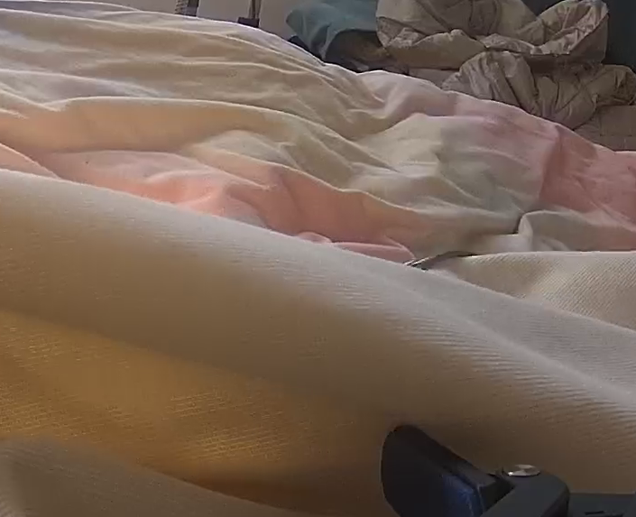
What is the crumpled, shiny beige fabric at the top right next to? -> It is next to a dark teal fabric item.
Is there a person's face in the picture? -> No, no face is visible.
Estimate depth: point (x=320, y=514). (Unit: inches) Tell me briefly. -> That's 5.5 inches.
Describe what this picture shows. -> A close view across rumpled cream and pink bedding, with more crumpled fabric in the background and part of a black gripper at the bottom right.
